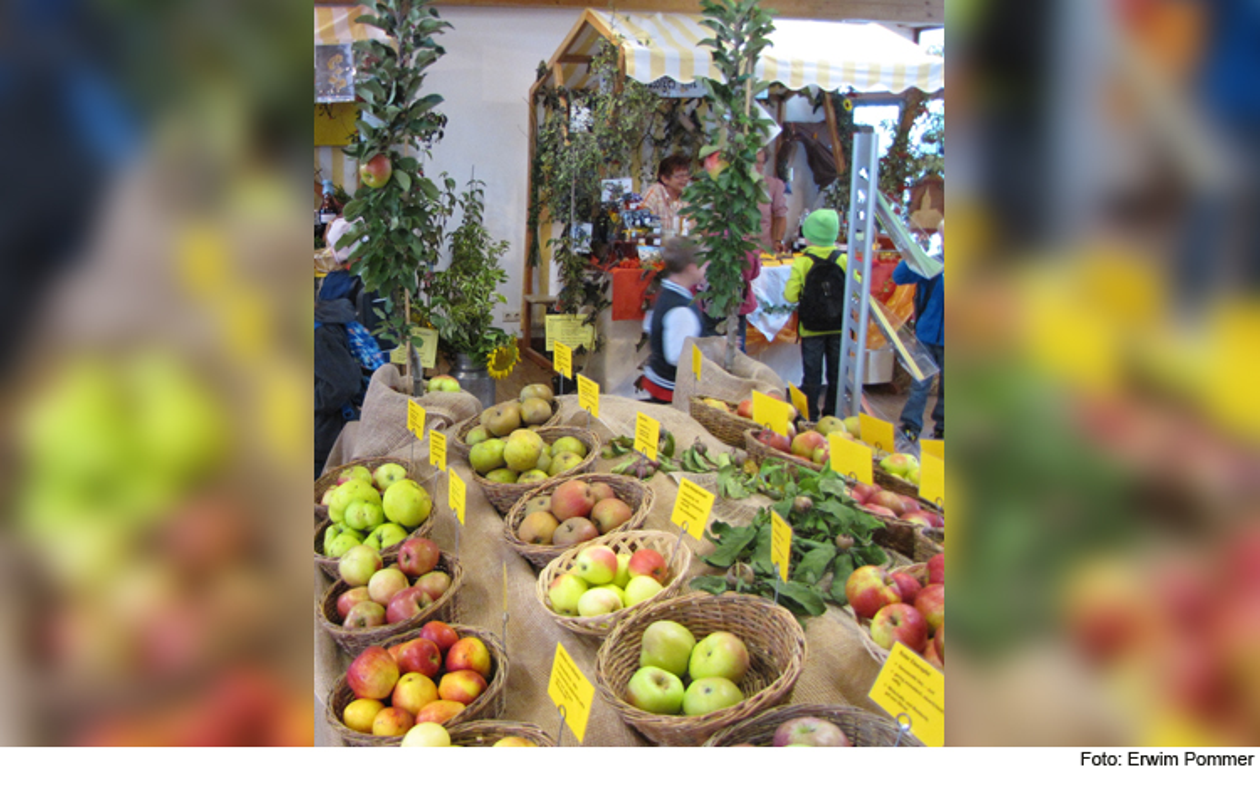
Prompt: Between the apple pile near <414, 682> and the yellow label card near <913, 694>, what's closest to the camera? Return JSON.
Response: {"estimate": "yellow label card"}

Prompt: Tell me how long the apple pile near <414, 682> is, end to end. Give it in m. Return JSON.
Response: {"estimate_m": 0.22}

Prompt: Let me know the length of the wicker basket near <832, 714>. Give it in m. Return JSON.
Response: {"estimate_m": 0.27}

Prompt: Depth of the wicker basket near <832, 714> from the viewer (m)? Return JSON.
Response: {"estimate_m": 1.26}

